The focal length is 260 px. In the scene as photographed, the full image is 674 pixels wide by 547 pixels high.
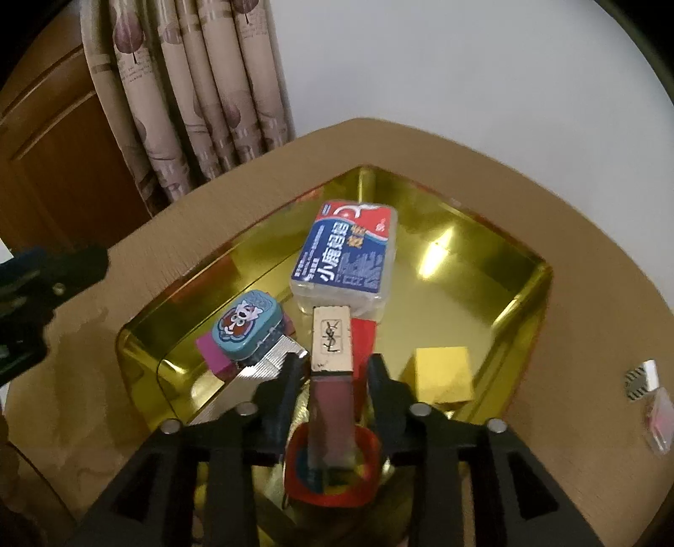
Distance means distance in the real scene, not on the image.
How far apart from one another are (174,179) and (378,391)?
2.132 ft

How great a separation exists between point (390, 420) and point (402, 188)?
0.616 feet

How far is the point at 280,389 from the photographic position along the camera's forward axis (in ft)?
0.276

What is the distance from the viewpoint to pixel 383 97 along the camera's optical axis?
1.235ft

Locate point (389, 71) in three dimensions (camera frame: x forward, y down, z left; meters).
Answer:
(0.329, -0.351, -0.086)

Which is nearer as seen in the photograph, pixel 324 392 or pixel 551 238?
pixel 324 392

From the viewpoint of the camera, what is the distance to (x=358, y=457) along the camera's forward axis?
7.8 cm

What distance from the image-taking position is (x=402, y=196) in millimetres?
214

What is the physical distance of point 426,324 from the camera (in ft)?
0.589

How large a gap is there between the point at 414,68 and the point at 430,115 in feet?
0.280

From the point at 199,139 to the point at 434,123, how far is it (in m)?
0.515

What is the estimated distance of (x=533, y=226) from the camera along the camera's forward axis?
0.238m

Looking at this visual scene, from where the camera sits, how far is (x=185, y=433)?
0.187 ft

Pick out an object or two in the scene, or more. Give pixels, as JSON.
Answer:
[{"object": "shiny gold metal tray", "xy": [522, 286]}, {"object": "blue-and-red label", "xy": [348, 257]}, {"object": "cartoon dog", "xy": [244, 324]}, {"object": "yellow cube", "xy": [442, 373]}]

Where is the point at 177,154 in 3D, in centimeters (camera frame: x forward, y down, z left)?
(48.1, -29.7, 38.9)

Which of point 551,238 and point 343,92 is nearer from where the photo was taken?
point 551,238

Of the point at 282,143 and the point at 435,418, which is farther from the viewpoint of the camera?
the point at 282,143

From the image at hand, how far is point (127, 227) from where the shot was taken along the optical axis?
1.641 ft
